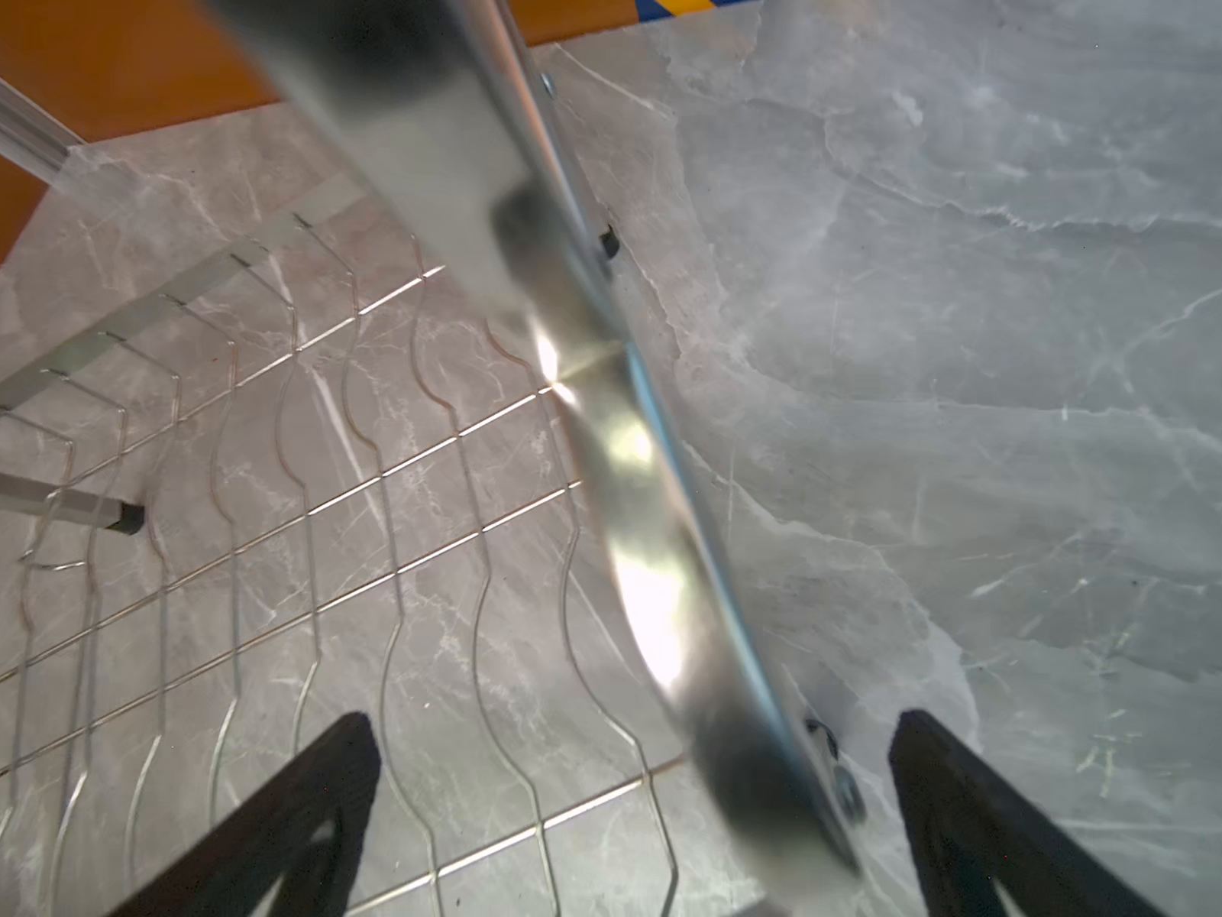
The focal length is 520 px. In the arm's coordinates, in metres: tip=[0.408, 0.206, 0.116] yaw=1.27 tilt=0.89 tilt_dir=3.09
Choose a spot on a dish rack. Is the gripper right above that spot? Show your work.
Dish rack: at (361, 456)
Going straight down, the gripper lands at: (718, 704)
Offset right in the picture ~ -0.180 m
Offset up in the picture ~ 0.108 m
Picture right, in the arm's axes = (cos(yaw), sin(yaw)) = (cos(1.27), sin(1.27)) = (0.296, 0.955)
Picture up, in the arm's axes = (-sin(yaw), cos(yaw)) = (-0.955, 0.296)
Move = offset right * picture right + offset up * picture up = -0.180 * (0.296, 0.955) + 0.108 * (-0.955, 0.296) = (-0.156, -0.140) m
New position = tip + move = (0.408, 0.206) + (-0.156, -0.140) = (0.252, 0.066) m
Length of the move = sqrt((-0.156)**2 + (-0.140)**2) = 0.210 m
Lined up (within 0.02 m)? 0.210 >= 0.02, so no
